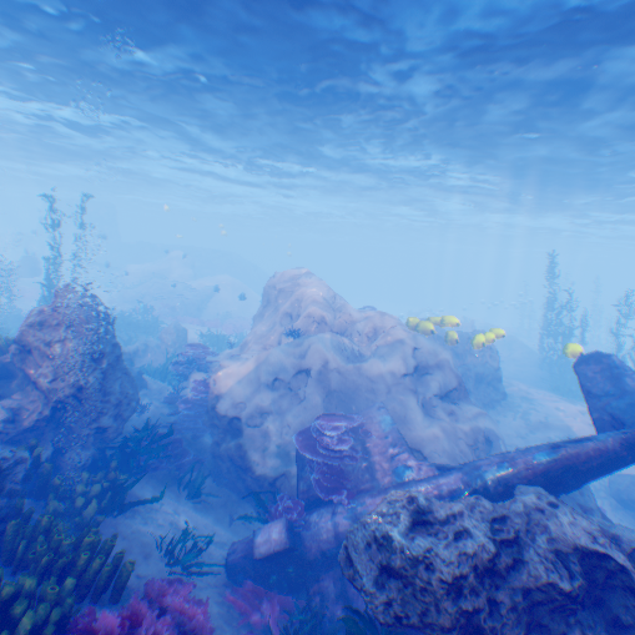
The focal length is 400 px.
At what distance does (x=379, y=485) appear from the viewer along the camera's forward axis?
8.53 metres

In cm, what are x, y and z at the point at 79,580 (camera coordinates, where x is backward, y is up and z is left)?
(-628, -390, 356)

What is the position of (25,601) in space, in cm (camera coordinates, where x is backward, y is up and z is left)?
(-531, -356, 368)

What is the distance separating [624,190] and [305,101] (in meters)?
22.4

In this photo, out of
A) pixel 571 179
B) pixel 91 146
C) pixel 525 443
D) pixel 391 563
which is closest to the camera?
pixel 391 563

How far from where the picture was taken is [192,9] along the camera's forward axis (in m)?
10.8

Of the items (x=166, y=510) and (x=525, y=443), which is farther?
(x=525, y=443)

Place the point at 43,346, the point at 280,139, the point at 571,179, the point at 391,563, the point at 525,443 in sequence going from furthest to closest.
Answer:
the point at 571,179 → the point at 280,139 → the point at 525,443 → the point at 43,346 → the point at 391,563

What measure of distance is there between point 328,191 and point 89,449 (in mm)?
30683

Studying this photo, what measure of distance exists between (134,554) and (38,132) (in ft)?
93.9

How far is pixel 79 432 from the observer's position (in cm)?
973

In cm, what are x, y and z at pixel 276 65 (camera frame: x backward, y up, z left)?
(-1350, 894, 146)

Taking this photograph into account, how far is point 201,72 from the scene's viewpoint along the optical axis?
14.6 m

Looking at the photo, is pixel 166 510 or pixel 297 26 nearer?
pixel 166 510

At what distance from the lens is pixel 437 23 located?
10305mm

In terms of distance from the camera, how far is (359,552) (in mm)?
5943

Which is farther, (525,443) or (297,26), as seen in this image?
(525,443)

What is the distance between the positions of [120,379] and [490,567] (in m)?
9.06

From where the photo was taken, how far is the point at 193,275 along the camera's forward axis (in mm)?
41077

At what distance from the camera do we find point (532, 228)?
4628 cm

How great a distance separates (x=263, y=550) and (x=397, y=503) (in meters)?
3.50

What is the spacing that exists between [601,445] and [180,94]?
19.0 meters

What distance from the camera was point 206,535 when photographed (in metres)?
9.18
